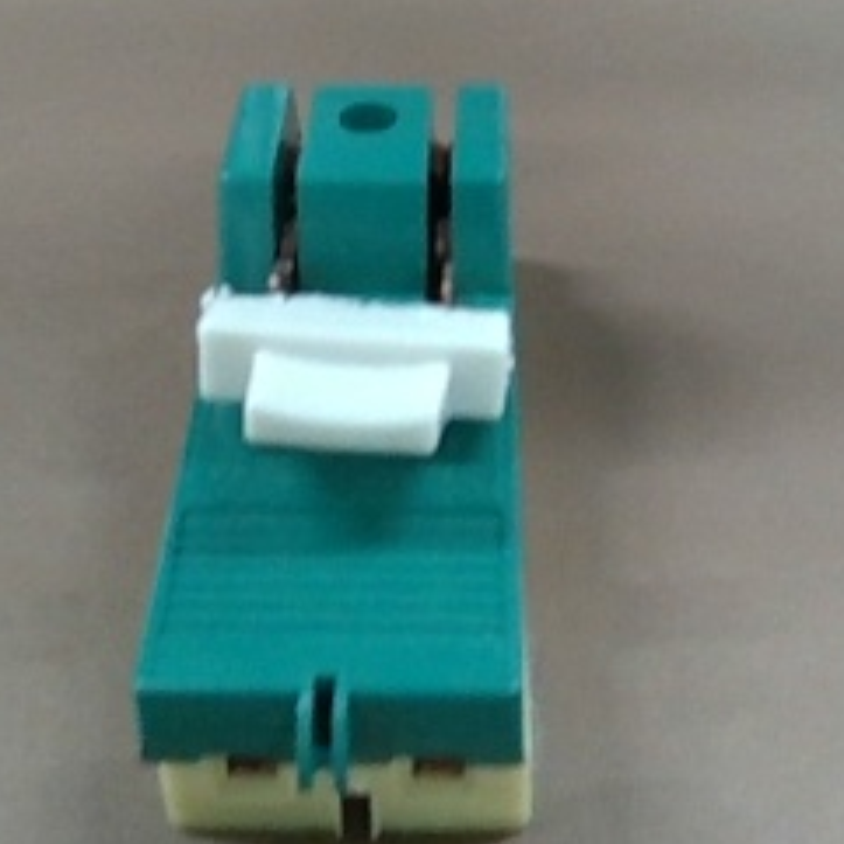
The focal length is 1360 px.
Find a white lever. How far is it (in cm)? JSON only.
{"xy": [341, 369], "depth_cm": 16.6}
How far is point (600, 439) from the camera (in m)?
0.217
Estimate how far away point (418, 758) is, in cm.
15.2
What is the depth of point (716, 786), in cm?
17.0
